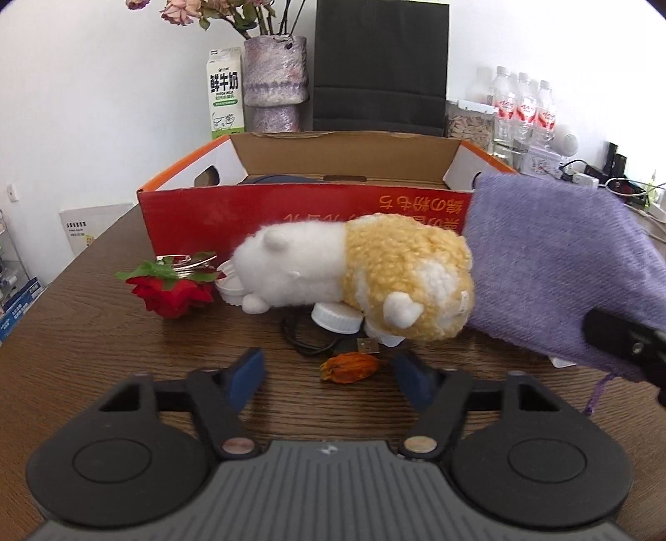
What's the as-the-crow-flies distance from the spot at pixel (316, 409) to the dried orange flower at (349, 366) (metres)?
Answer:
0.028 m.
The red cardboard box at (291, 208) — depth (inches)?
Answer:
8.2 in.
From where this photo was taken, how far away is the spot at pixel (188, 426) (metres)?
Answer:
0.133 m.
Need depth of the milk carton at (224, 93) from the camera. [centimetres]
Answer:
54.1 cm.
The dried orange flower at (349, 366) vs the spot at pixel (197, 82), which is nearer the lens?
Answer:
The dried orange flower at (349, 366).
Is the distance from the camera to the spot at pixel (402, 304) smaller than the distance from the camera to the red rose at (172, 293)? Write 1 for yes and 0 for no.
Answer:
1
